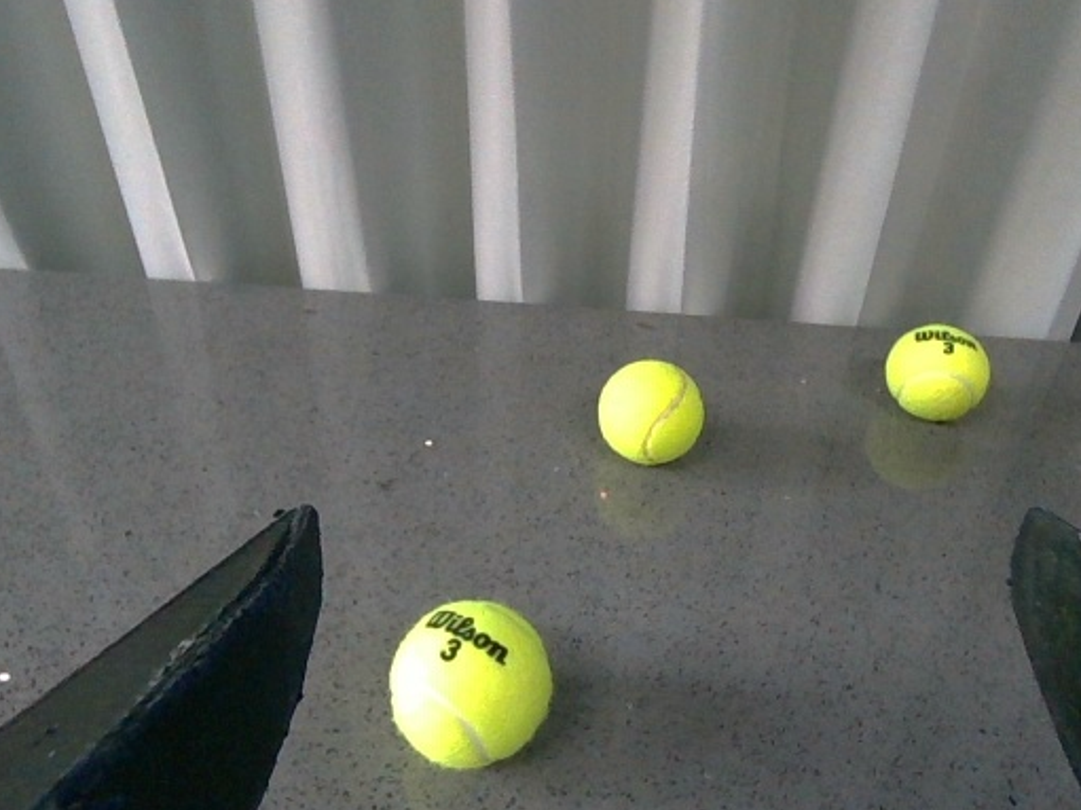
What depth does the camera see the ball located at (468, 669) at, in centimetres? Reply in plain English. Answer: Seen from the camera, the ball located at (468, 669) lies at a depth of 33.7 cm.
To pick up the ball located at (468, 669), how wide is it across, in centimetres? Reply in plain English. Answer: In reality, the ball located at (468, 669) is 6.6 cm wide.
